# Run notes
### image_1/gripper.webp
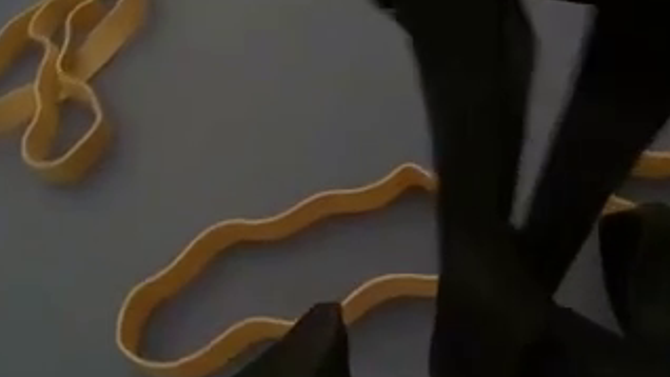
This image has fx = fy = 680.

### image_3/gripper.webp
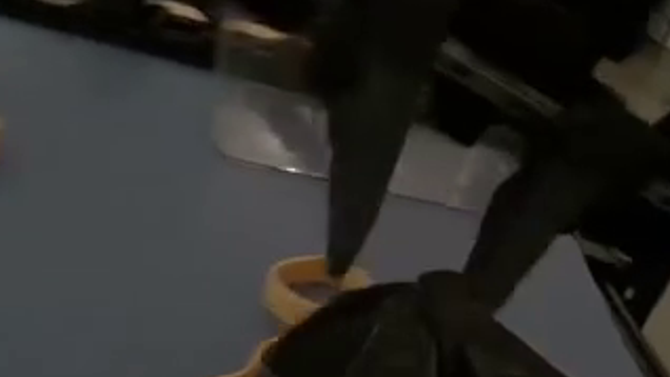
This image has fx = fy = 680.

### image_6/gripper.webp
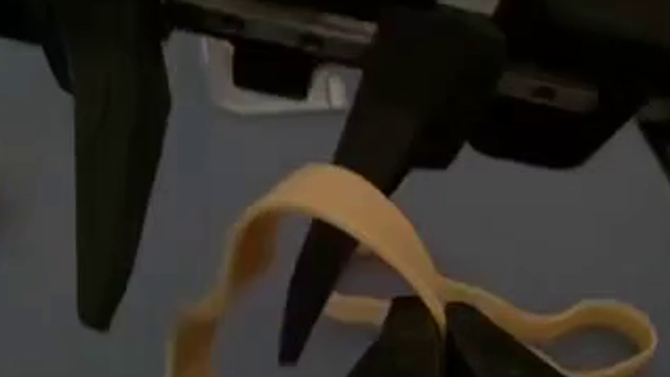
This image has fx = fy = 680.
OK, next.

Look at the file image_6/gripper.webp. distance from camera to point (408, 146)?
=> 0.154 m
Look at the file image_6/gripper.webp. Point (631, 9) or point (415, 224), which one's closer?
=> point (631, 9)
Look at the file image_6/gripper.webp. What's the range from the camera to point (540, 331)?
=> 0.285 m
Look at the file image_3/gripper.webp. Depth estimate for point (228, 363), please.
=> 0.283 m
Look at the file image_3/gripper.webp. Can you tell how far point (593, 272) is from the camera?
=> 0.440 m
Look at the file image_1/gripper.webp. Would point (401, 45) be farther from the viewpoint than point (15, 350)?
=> yes
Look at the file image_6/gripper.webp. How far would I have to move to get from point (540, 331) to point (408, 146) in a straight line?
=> 0.166 m
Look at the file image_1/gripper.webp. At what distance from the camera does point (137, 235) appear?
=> 0.311 m
